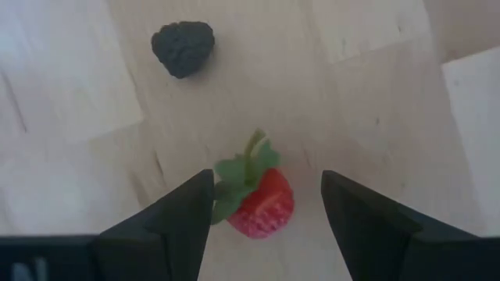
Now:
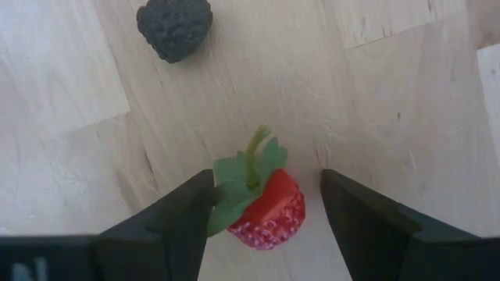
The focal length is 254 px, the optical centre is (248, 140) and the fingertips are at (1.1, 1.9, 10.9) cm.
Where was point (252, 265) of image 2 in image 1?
[248, 253]
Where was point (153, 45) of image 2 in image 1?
[165, 64]
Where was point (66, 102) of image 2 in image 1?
[90, 113]
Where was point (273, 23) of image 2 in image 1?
[268, 44]
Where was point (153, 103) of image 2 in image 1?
[163, 113]
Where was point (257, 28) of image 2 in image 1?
[254, 48]
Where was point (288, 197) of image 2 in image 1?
[279, 191]
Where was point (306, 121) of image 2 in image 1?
[296, 125]
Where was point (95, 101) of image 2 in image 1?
[114, 113]
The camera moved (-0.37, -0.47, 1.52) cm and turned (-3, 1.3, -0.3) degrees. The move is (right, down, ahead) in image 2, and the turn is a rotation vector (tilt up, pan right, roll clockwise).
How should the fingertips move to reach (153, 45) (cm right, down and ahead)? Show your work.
Same point in image 1: (165, 64)
Lens distortion: small
Without the rotation = (165, 64) rotated by (3, -1.3, 0.3) degrees = (158, 48)
Shift in x = 158 - 153 = 5 px, too small to triangulate
Estimated depth ≈ 9.2 cm
Right of the camera = (x - centre x) × depth / focal length = (153 - 248) × 9.2 / 254 = -3.4 cm
Down from the camera = (y - centre y) × depth / focal length = (45 - 140) × 9.2 / 254 = -3.4 cm
From the fingertips = (right, down, depth) - fingertips = (-3.4, -3.4, 9.2) - (1.1, 1.9, 10.9) = (-4.5, -5.3, -1.7) cm
Would closing now pinch that exact spot? no
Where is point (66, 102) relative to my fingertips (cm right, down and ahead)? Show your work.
Same point in image 1: (90, 113)
Lens distortion: small
Without the rotation = (90, 113) rotated by (3, -1.3, 0.3) degrees = (81, 98)
Shift in x = 81 - 66 = 15 px
Pixels from centre = 81 - 248 = -167 px
Depth = (focal length × move right - pixels from centre × move ahead) / shift = (254 × (-0.37) - (-167) × 1.52) / 15 = (-93.98 - (-253.84)) / 15 = 159.86 / 15 = 10.7 cm
Right of the camera = (x - centre x) × depth / focal length = (66 - 248) × 10.7 / 254 = -7.7 cm
Down from the camera = (y - centre y) × depth / focal length = (102 - 140) × 10.7 / 254 = -1.6 cm
From the fingertips = (right, down, depth) - fingertips = (-7.7, -1.6, 10.7) - (1.1, 1.9, 10.9) = (-8.8, -3.5, -0.2) cm
Would closing now pinch that exact spot? no
